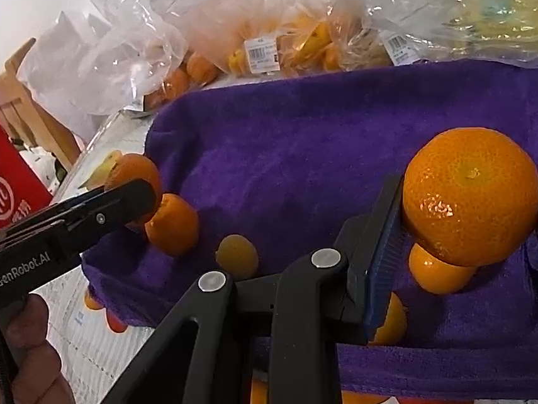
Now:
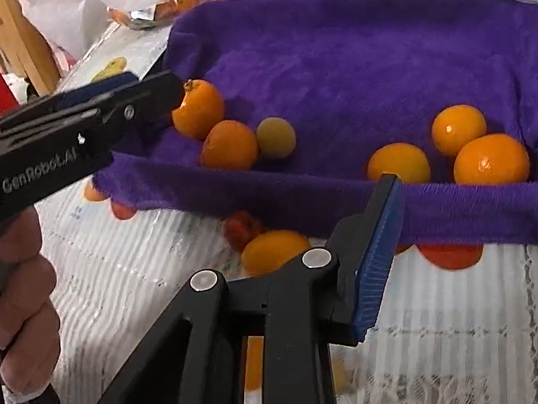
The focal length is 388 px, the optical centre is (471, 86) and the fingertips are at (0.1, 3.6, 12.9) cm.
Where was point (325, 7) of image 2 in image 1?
[304, 94]
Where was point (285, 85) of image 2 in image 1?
[264, 191]
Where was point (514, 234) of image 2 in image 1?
[514, 389]
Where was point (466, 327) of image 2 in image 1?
out of view
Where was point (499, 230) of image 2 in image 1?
[497, 385]
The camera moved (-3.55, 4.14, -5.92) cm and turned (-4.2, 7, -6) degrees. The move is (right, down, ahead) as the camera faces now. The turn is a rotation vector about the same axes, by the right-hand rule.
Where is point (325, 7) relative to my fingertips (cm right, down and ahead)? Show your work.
Same point in image 1: (304, 94)
Lens distortion: noticeable, but triangulation still works here
With the camera's turn undone = (304, 94) rotated by (4.2, -7, 6) degrees = (245, 44)
Shift in x = 245 − 325 = -80 px
Pixels from centre = 245 − 471 = -226 px
Depth = (focal length × move right − pixels from centre × move ahead) ÷ shift = (388 × (-3.55) − (-226) × (-5.92)) ÷ (-80) = (-1377.4 − 1337.92) ÷ (-80) = -2715.32 ÷ (-80) = 33.9 cm
Right of the camera ≈ -13.7 cm
Down from the camera ≈ -7.4 cm
From the fingertips = (right, down, depth) − fingertips = (-13.7, -7.4, 33.9) − (0.1, 3.6, 12.9) = (-13.8, -11.0, 21.0) cm
Between the fingers? no
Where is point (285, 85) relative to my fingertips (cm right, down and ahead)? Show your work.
Same point in image 1: (264, 191)
Lens distortion: too large to triangulate
Depth by eye ≈ 28.4 cm
Right of the camera ≈ -14.9 cm
Down from the camera ≈ -0.1 cm
From the fingertips = (right, down, depth) − fingertips = (-14.9, -0.1, 28.4) − (0.1, 3.6, 12.9) = (-15.0, -3.7, 15.5) cm
Between the fingers? no
